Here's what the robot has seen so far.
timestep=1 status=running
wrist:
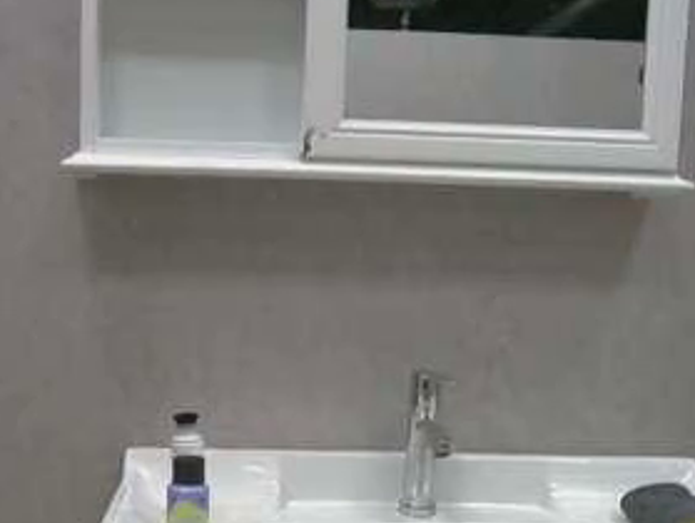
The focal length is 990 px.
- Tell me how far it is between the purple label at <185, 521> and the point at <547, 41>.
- 0.77 metres.
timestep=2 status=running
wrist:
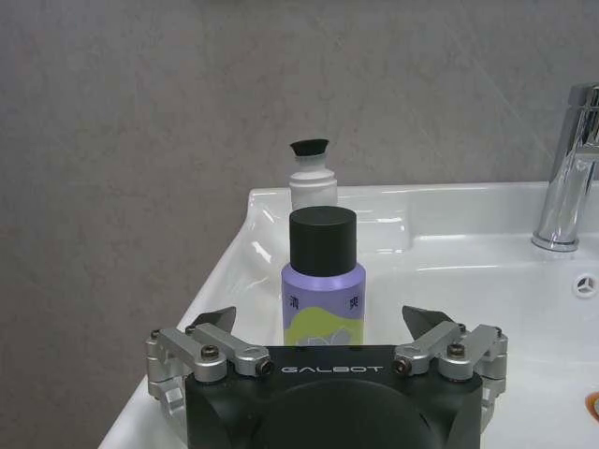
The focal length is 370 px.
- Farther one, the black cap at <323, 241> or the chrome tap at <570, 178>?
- The chrome tap.
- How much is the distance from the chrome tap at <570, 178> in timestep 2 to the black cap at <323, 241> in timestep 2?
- 0.40 metres.
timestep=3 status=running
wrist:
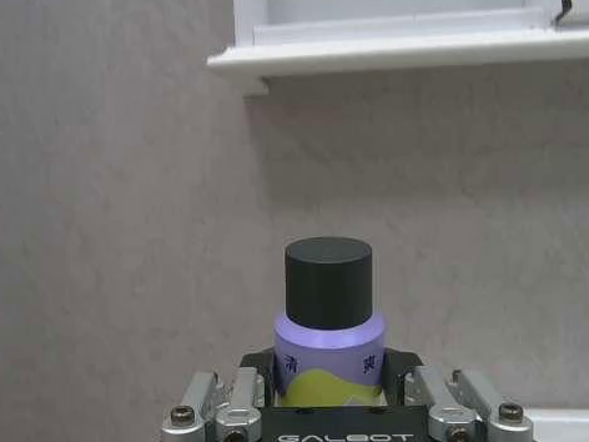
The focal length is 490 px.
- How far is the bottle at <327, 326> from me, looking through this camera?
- 0.18 metres.
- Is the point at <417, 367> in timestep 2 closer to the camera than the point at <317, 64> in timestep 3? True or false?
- True.
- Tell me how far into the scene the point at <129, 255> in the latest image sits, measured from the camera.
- 0.60 metres.
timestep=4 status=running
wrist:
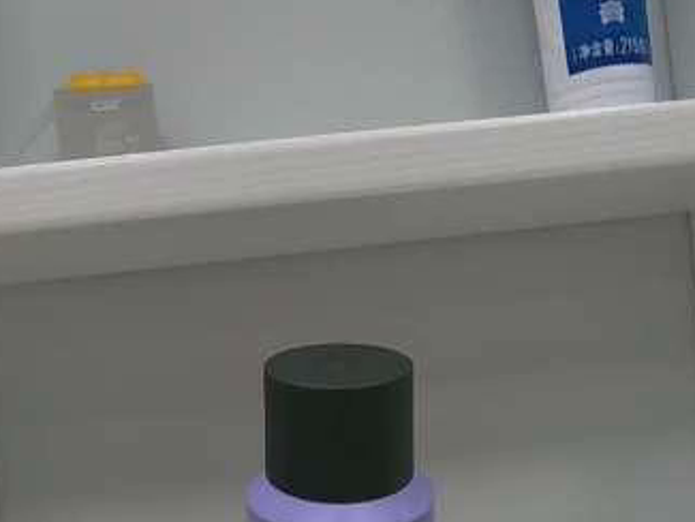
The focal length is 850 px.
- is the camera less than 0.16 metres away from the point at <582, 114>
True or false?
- False.
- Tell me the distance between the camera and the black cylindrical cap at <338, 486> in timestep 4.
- 0.18 metres.
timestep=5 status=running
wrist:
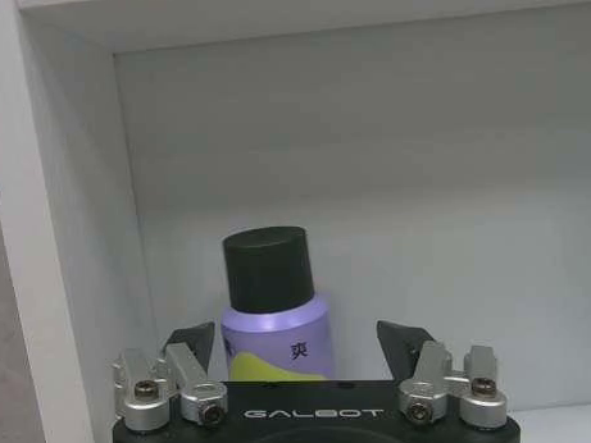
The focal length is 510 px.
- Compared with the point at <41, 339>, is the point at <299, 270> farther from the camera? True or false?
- True.
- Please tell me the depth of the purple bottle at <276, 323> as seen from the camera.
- 0.19 metres.
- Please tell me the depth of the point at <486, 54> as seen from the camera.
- 0.24 metres.
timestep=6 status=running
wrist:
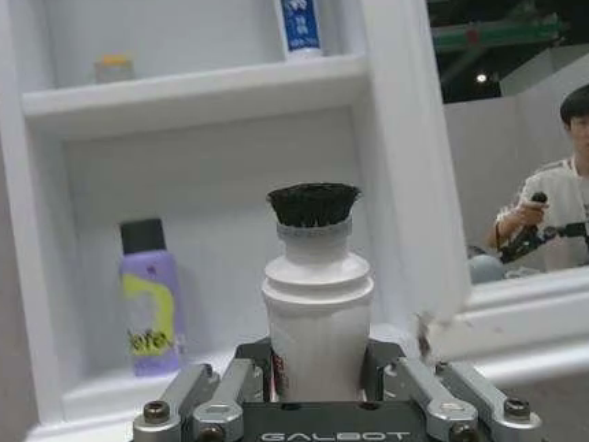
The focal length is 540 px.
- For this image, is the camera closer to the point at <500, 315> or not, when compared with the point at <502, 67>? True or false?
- True.
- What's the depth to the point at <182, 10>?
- 0.49 metres.
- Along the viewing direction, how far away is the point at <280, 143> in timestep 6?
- 0.49 metres.
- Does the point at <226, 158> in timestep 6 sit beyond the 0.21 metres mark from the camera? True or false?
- True.
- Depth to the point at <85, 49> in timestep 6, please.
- 0.48 metres.
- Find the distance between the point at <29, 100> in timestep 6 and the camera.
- 0.39 metres.
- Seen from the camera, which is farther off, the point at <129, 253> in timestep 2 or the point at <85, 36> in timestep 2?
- The point at <129, 253> in timestep 2.
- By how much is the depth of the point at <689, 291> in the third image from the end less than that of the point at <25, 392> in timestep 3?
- 0.31 metres.
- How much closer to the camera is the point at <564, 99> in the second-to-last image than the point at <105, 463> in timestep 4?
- 0.05 metres.
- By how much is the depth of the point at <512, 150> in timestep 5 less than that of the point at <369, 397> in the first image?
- 1.11 metres.
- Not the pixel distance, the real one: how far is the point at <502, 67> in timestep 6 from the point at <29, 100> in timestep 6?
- 0.38 metres.
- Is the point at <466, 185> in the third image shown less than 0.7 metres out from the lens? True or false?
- True.
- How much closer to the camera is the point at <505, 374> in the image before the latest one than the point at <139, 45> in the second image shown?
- 0.20 metres.
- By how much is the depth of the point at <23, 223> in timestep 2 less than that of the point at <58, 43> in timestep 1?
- 0.77 metres.
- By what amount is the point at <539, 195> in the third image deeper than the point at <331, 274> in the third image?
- 0.35 metres.
